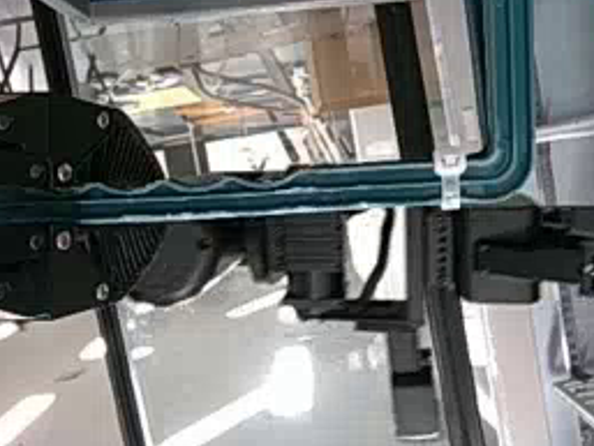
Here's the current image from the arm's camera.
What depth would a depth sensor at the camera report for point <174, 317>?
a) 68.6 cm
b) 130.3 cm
b

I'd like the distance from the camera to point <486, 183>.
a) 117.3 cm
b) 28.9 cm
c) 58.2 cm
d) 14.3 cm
d

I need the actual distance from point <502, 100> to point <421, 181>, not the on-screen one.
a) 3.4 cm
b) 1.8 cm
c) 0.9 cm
a

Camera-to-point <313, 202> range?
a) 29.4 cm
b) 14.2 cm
b

